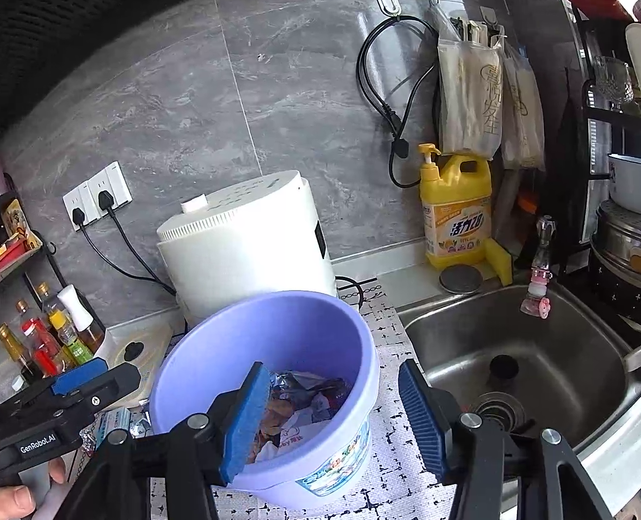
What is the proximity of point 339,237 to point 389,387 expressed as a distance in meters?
0.31

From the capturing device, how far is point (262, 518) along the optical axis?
0.21 metres

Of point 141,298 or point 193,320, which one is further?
point 141,298

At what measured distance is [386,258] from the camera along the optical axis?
57.6cm

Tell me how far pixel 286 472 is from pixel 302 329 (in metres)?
0.17

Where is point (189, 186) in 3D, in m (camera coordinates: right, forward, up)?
(-0.239, 0.483, 0.139)

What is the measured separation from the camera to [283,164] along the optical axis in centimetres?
49.1

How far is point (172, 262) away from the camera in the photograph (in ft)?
1.03

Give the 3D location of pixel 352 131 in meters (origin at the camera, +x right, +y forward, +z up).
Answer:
(0.054, 0.477, 0.230)

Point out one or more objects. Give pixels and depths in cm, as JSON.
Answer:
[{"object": "yellow detergent bottle", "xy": [458, 213], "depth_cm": 47.2}, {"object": "steel sink", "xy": [536, 359], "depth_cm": 42.9}]

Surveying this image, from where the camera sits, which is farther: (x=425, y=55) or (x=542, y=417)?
(x=425, y=55)

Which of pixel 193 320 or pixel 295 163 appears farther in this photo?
pixel 295 163

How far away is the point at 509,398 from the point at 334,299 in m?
0.42

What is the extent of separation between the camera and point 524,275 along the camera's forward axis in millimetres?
446

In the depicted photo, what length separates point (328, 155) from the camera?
49.3 centimetres

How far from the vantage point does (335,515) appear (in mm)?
205

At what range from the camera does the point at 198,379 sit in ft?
0.85

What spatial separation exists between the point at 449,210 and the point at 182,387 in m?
0.48
